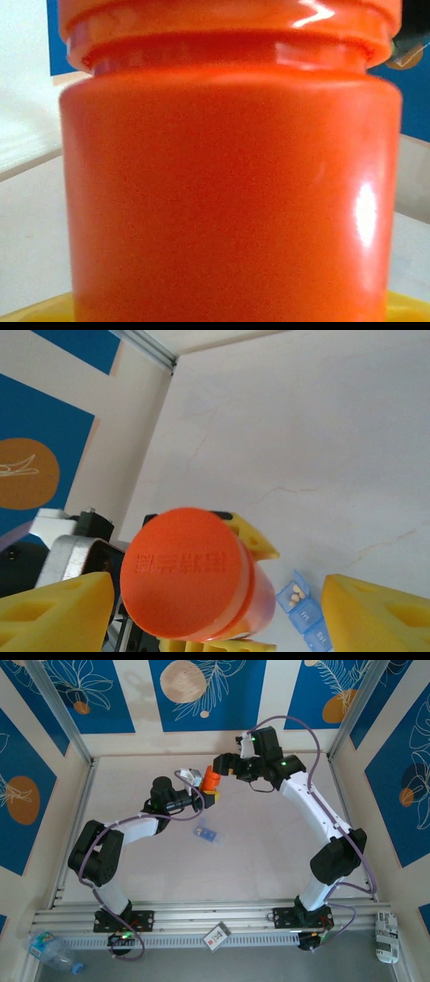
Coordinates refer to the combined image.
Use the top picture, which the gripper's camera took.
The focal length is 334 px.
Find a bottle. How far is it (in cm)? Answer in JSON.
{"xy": [229, 221], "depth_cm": 4.8}
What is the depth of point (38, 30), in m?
0.457
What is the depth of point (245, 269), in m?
0.048
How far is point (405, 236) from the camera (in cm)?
54.5
